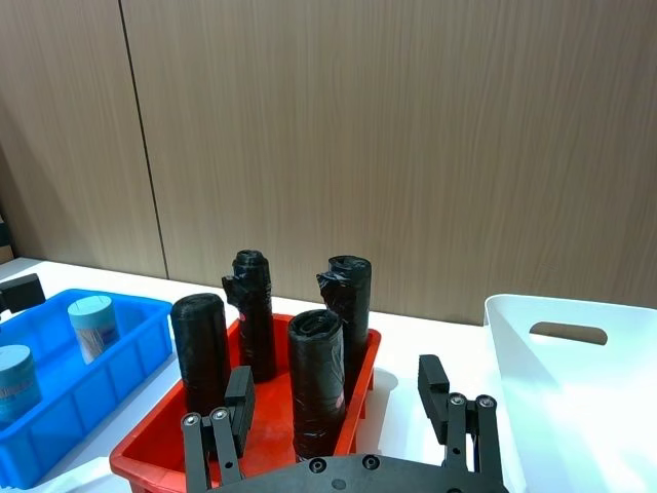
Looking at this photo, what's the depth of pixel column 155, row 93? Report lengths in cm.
63.7 centimeters
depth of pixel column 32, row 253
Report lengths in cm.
85.7 centimeters
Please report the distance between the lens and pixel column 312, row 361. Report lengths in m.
0.303 meters
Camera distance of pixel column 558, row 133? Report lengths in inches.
19.0 inches
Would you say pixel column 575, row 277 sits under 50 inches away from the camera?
Yes
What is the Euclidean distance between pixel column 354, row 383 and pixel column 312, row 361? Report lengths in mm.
153 millimeters
